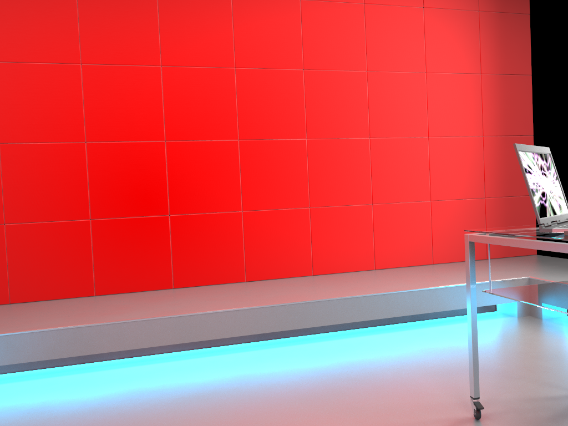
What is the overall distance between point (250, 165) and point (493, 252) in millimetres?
2131

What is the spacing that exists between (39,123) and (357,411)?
8.37ft

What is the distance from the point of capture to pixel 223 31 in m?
3.40

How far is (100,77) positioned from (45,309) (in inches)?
58.6

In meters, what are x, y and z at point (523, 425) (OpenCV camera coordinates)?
(0.84, 0.75, 1.73)

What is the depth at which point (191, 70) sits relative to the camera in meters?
3.34

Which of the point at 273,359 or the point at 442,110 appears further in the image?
the point at 442,110

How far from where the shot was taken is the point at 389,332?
9.65 feet

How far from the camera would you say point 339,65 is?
143 inches

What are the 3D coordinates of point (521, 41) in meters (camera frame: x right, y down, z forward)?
(1.96, -1.41, 4.05)

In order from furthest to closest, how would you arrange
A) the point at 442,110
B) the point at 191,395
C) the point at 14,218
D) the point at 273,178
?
the point at 442,110 > the point at 273,178 > the point at 14,218 > the point at 191,395

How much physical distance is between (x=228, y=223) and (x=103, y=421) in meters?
1.72

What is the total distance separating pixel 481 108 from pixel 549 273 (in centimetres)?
143

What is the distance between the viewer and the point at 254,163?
3.47 meters

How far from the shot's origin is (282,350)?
2.70 m

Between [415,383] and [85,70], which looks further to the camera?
[85,70]

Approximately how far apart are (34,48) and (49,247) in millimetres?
1249

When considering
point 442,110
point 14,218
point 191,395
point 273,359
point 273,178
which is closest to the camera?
point 191,395

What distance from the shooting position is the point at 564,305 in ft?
4.79

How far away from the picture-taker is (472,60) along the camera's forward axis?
393 cm

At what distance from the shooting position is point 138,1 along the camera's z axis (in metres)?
3.24

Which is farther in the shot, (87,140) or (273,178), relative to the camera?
(273,178)

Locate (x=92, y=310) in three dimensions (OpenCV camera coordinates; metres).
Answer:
(-1.07, 0.55, 2.77)
